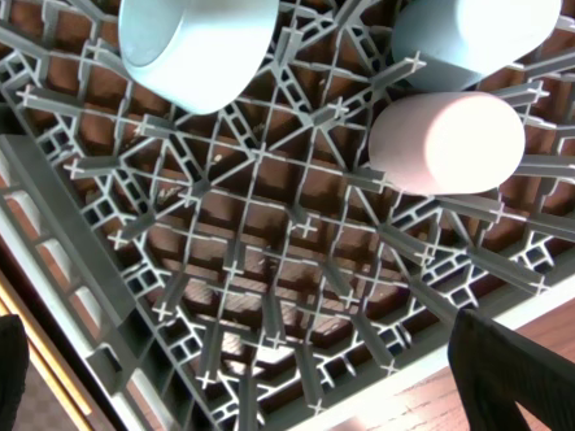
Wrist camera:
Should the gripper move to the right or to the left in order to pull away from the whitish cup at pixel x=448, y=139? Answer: left
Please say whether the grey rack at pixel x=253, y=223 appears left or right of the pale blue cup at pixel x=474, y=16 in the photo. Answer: left
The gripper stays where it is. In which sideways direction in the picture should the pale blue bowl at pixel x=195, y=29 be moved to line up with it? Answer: right
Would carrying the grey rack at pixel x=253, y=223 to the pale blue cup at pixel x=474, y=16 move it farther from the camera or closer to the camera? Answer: closer
